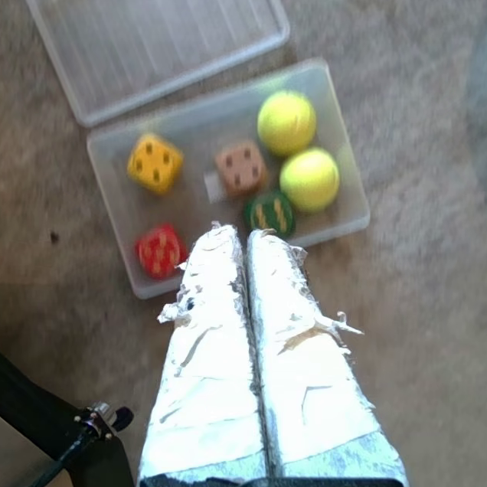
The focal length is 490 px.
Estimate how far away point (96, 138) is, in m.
0.59
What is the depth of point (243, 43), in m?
0.58
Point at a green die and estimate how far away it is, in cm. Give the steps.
Position in the image: (268, 212)
Opposite edges: (247, 223), (292, 211)
Size in pixels = √((292 − 247)² + (223 − 211)²) = 47 px
Actual size ≈ 5.2 cm
Distance from the camera = focal length × actual size / size in pixels = 490 × 5.2 / 47 = 54.2 cm
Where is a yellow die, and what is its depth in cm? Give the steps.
Position in the image: (155, 157)
Opposite edges: (132, 151), (177, 175)
Size in pixels = √((177 − 132)² + (175 − 151)²) = 51 px
Actual size ≈ 5.7 cm
Distance from the camera = focal length × actual size / size in pixels = 490 × 5.7 / 51 = 54.8 cm
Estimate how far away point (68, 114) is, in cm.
59.7
